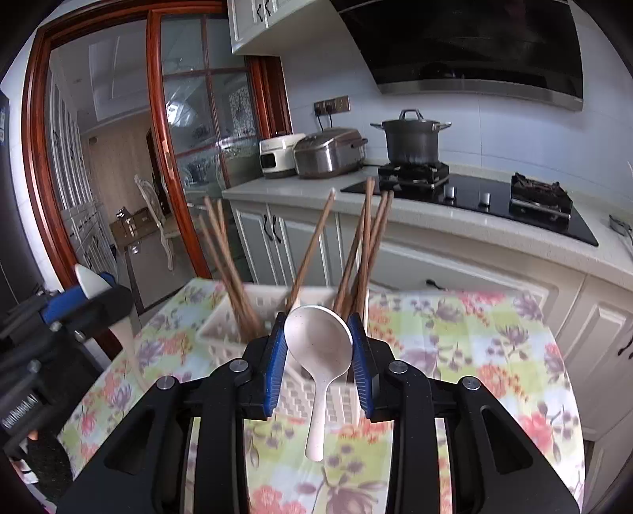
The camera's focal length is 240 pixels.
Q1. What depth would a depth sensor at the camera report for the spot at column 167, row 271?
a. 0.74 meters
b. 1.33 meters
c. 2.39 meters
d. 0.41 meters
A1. c. 2.39 meters

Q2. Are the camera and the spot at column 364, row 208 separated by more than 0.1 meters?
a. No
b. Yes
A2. b. Yes

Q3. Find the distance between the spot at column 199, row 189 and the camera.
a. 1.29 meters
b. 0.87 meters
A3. a. 1.29 meters

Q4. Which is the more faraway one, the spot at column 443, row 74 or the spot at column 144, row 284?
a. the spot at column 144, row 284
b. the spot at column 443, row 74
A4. a. the spot at column 144, row 284

